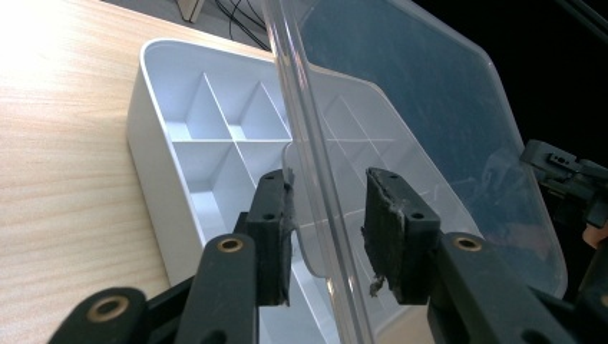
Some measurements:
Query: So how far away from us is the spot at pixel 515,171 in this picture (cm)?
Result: 29.9 cm
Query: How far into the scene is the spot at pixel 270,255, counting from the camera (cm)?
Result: 7.3 cm
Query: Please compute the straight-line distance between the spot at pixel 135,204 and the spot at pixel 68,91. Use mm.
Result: 110 mm
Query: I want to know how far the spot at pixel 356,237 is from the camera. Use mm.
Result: 137 mm
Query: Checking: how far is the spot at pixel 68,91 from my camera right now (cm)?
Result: 24.3 cm
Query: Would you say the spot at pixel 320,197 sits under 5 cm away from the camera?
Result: nope
